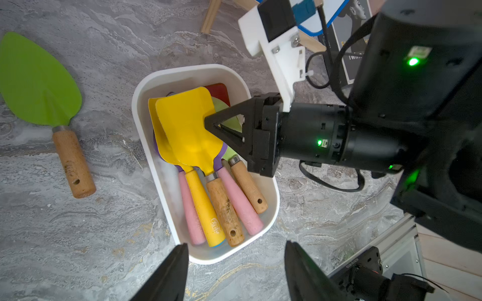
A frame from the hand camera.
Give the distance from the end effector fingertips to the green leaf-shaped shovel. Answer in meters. Around 0.294 m
